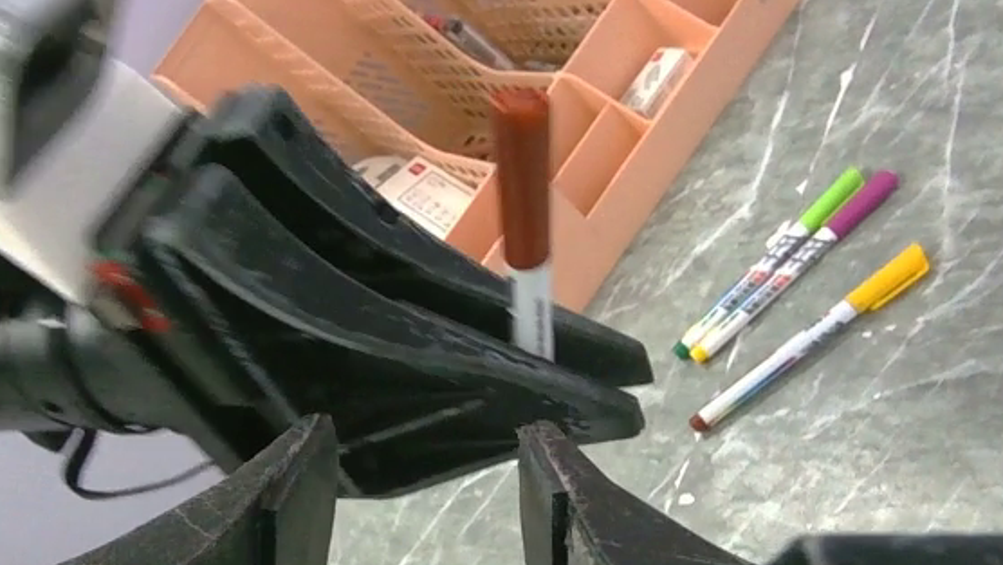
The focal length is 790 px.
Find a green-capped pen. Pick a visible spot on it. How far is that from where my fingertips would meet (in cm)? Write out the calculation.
Where the fingertips would meet: pixel (429, 438), depth ~ 14.9 cm
Green-capped pen: pixel (798, 230), depth ~ 43.8 cm
Ahead = object depth - fingertip depth = 43.8 - 14.9 = 28.9 cm
Right of the fingertips ~ 19.6 cm
Down from the fingertips ~ -8.0 cm
Total distance = sqrt(ahead**2 + right**2 + down**2) = sqrt(28.9**2 + 19.6**2 + (-8.0)**2) = 35.8 cm
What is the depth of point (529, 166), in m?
0.153
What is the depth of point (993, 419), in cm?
32.4
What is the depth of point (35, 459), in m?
0.714
